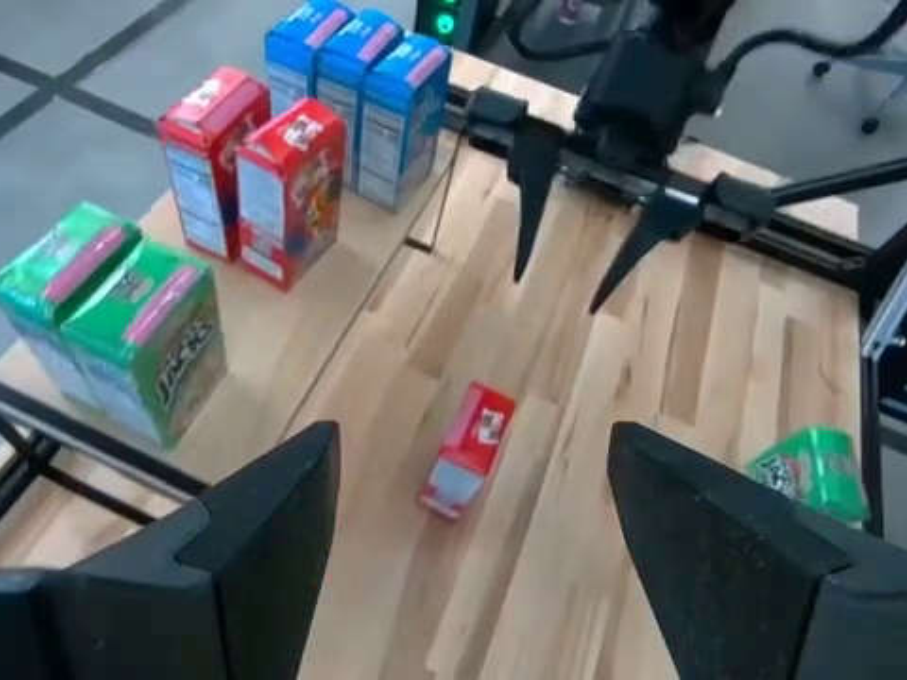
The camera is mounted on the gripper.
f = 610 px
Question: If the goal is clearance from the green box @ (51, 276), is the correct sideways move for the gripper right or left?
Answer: right

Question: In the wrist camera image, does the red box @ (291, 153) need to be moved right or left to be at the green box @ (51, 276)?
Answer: left

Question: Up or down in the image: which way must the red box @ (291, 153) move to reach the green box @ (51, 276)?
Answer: down

